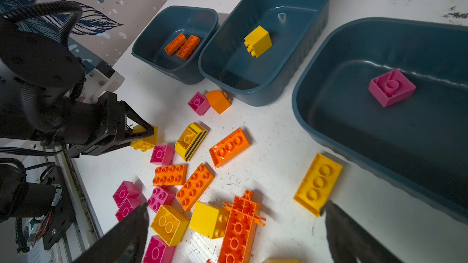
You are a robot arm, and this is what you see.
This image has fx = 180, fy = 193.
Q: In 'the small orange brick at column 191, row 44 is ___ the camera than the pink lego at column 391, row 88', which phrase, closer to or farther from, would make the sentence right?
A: farther from
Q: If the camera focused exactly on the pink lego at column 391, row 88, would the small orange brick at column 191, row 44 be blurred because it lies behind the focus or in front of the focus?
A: behind the focus
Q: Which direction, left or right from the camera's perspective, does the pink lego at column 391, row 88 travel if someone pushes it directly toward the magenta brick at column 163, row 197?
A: left
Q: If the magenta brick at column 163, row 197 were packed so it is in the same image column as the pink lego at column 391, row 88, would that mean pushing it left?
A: no
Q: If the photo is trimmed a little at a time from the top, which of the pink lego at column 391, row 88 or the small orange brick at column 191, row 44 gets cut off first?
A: the small orange brick
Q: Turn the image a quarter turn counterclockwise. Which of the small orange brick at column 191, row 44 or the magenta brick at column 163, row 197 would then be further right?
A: the magenta brick
